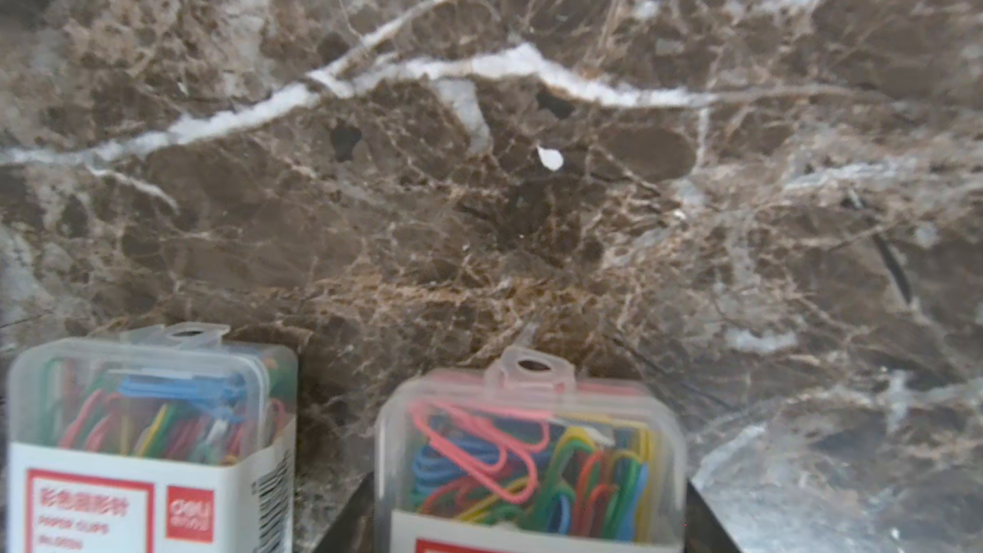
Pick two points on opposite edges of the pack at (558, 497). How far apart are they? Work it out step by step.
Real size ≈ 5.2 cm
Edge pixels: (375, 496), (684, 498)
Apparent size = √((684 − 375)² + (498 − 496)²) = 309 px
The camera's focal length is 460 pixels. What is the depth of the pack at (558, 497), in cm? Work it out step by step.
Distance from the camera = focal length × real size ÷ apparent size = 460 × 5.2 ÷ 309 = 7.7 cm
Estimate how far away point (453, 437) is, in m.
0.078
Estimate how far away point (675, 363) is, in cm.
10.6
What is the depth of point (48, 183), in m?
0.117
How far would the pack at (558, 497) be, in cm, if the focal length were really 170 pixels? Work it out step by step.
Distance from the camera = focal length × real size ÷ apparent size = 170 × 5.2 ÷ 309 = 2.9 cm
